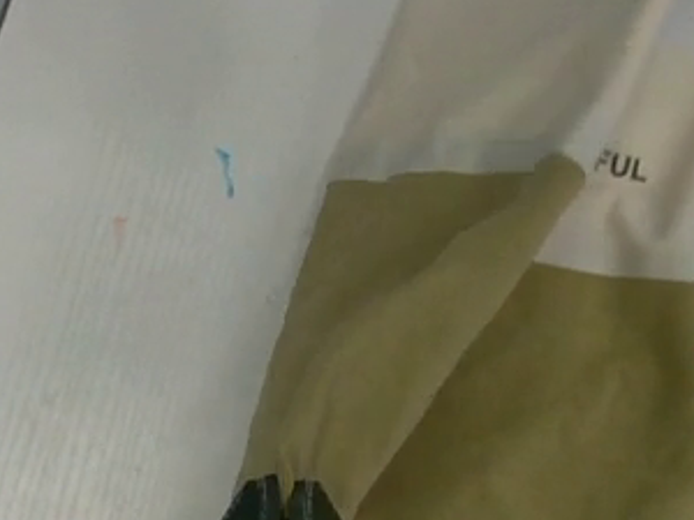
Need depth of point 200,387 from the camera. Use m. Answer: The depth is 0.268 m.
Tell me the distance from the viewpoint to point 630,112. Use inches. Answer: Estimated at 11.6 in.
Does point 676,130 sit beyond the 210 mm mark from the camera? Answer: Yes.
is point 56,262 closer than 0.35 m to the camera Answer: Yes.
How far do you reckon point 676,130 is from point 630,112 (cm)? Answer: ~1.6 cm
